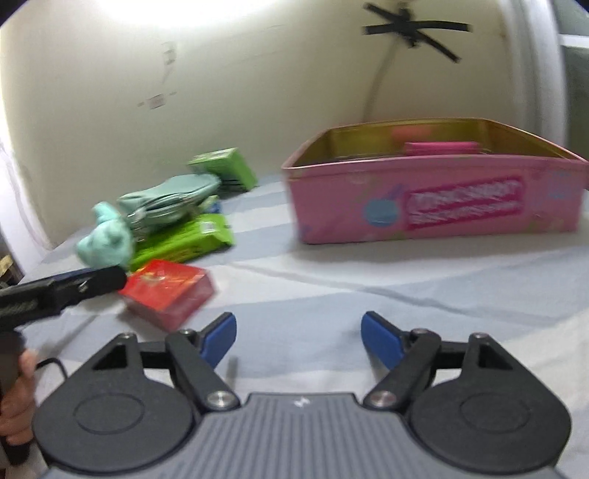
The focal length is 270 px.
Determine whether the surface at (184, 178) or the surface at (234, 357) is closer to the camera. The surface at (234, 357) is nearer the lens.
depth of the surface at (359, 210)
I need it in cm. I'd say 21.6cm.
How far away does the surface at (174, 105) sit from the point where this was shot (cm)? Looks like 41.8cm.
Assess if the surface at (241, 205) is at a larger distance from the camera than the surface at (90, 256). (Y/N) Y
